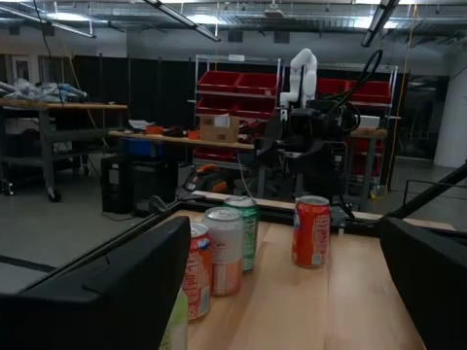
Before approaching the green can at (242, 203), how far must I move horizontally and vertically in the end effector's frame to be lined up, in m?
left 0.042, down 0.164
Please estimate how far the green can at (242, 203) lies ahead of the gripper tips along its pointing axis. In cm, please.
38.2
